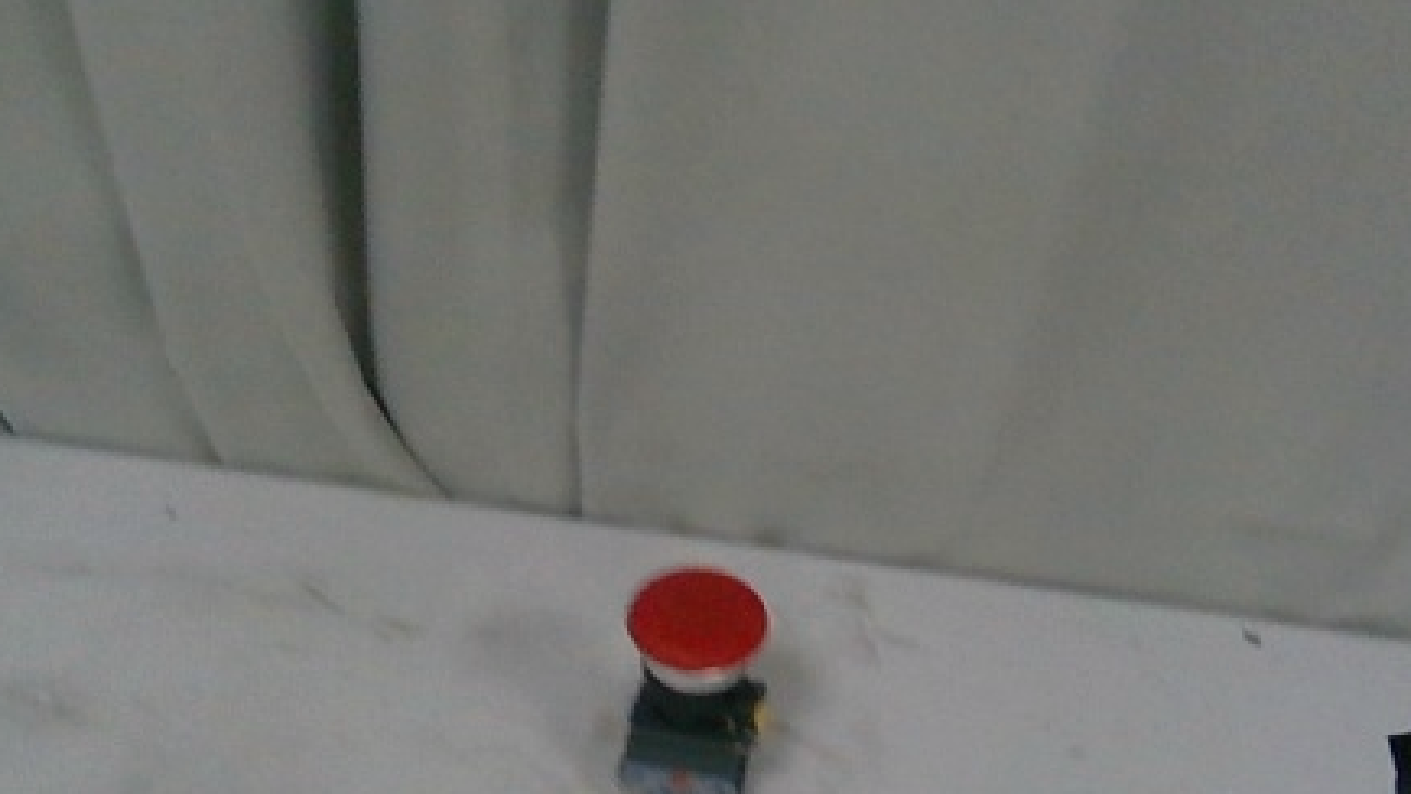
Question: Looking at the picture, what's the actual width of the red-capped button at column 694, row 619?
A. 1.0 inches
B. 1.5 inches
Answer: B

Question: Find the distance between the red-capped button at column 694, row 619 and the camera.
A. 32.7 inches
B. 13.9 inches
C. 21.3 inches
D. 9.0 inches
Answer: B

